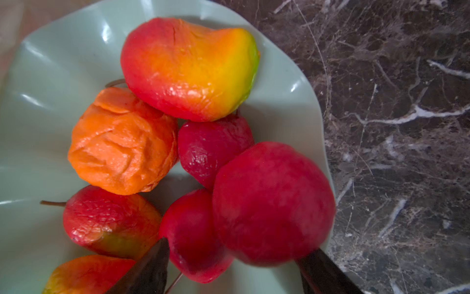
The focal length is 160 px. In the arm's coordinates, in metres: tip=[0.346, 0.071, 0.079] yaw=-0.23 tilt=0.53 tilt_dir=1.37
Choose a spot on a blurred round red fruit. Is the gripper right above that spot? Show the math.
Blurred round red fruit: at (272, 203)
Where the gripper would land: (233, 244)
Offset right in the picture ≈ 0.017 m
Offset up in the picture ≈ 0.028 m
Picture right, in the arm's axes = (cos(yaw), sin(yaw)) = (cos(-0.23), sin(-0.23)) = (0.974, -0.228)
Picture up, in the arm's axes = (-sin(yaw), cos(yaw)) = (0.228, 0.974)
Move = offset right * picture right + offset up * picture up = 0.017 * (0.974, -0.228) + 0.028 * (0.228, 0.974) = (0.023, 0.023) m
Target = tip + move = (0.346, 0.071) + (0.023, 0.023) = (0.369, 0.094) m
Distance to move = sqrt(0.023^2 + 0.023^2) = 0.033 m
Lined up (within 0.02 m)? 0.033 >= 0.02, so no
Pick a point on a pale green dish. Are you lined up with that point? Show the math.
Pale green dish: at (51, 76)
Where the gripper would land: (233, 244)
Offset right in the picture ≈ -0.127 m
Offset up in the picture ≈ 0.100 m
Picture right, in the arm's axes = (cos(yaw), sin(yaw)) = (cos(-0.23), sin(-0.23)) = (0.974, -0.228)
Picture up, in the arm's axes = (-sin(yaw), cos(yaw)) = (0.228, 0.974)
Move = offset right * picture right + offset up * picture up = -0.127 * (0.974, -0.228) + 0.100 * (0.228, 0.974) = (-0.101, 0.126) m
Target = tip + move = (0.346, 0.071) + (-0.101, 0.126) = (0.245, 0.197) m
Distance to move = sqrt((-0.101)^2 + 0.126^2) = 0.161 m
Lined up (within 0.02 m)? 0.161 >= 0.02, so no
